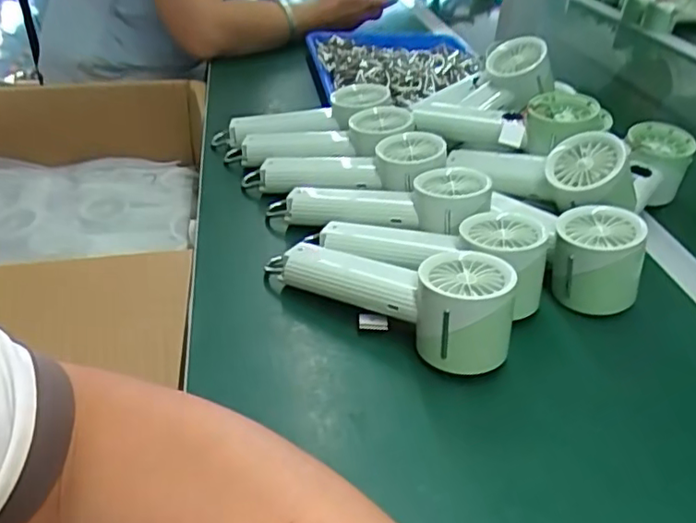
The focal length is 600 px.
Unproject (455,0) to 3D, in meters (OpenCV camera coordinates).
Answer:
(0.260, -0.629, 1.452)

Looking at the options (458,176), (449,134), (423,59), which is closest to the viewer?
(458,176)

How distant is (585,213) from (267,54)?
0.595 m

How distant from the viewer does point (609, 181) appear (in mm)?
473

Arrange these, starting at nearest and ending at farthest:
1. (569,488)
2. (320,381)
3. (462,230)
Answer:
(569,488) < (320,381) < (462,230)

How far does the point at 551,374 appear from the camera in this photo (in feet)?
1.317

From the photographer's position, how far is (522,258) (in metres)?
0.412

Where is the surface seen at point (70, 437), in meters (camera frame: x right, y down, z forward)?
(-0.123, 0.078, 0.266)

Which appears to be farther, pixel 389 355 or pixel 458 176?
pixel 458 176

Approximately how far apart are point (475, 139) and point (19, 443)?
1.717ft

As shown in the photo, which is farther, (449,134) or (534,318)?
(449,134)

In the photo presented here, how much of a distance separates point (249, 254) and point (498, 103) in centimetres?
31.7

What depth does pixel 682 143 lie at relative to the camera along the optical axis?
59.0 cm

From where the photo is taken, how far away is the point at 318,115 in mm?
628

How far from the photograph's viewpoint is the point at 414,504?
0.332 m

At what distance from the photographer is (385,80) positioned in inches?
28.12

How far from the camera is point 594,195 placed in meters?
0.479

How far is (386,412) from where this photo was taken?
37.6 cm

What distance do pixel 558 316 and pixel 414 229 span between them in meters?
0.128

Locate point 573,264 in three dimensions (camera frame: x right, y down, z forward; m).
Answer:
(0.164, 0.002, 0.439)

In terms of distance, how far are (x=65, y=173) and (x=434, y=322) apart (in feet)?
2.351

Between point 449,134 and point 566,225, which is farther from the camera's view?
point 449,134

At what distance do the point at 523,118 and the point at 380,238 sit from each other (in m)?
0.198
